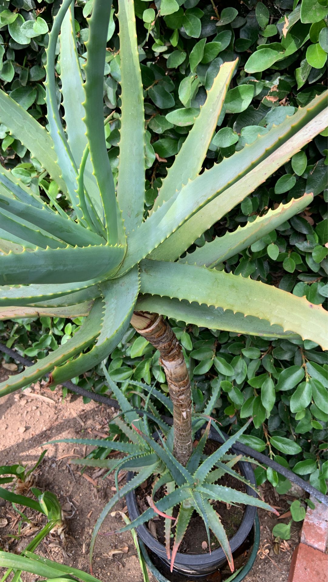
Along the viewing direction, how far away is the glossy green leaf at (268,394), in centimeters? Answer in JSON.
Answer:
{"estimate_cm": 95.7}
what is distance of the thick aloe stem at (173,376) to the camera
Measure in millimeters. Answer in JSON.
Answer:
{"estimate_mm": 687}
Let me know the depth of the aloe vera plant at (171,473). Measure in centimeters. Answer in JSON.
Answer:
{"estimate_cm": 82.7}
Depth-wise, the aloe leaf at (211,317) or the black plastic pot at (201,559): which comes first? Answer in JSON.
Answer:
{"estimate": "aloe leaf"}
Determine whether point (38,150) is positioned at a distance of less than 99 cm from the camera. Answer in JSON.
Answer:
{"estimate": true}
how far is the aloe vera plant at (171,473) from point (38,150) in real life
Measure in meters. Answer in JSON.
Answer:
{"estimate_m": 0.594}
